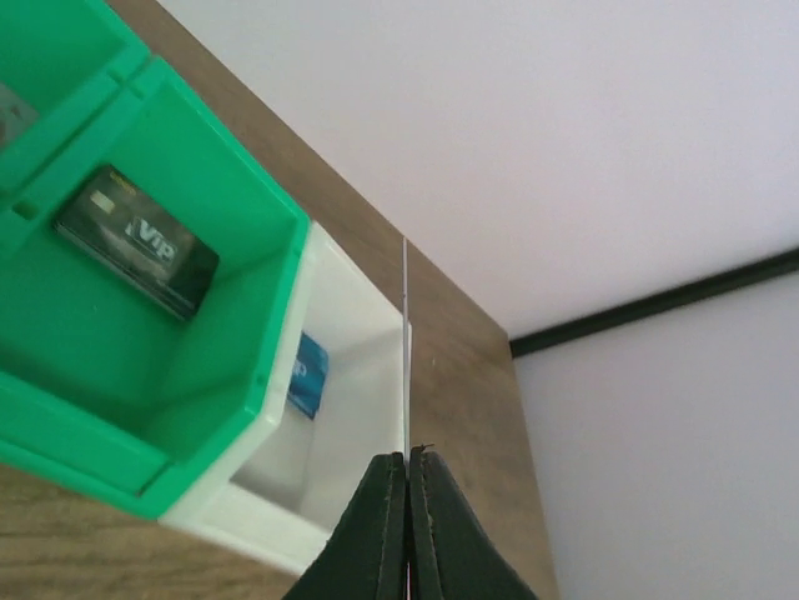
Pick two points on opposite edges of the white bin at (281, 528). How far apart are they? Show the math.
Actual span ≈ 18.5 cm
Edge pixels: (246, 554), (379, 293)
Apparent span = sqrt((379 - 246)^2 + (554 - 293)^2) = 293 px
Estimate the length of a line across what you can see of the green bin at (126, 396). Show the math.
Actual span ≈ 19.5 cm
Edge pixels: (88, 493), (192, 91)
Apparent span = sqrt((192 - 88)^2 + (493 - 91)^2) = 415 px
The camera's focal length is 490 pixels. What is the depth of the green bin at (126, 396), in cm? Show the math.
Distance = focal length * actual span / apparent span = 490 * 19.5 / 415 = 23.0 cm
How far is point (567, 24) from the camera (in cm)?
41.6
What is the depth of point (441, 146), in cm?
52.7
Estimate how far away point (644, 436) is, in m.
0.753
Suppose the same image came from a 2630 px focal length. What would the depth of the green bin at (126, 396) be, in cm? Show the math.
Distance = focal length * actual span / apparent span = 2630 * 19.5 / 415 = 123.6 cm
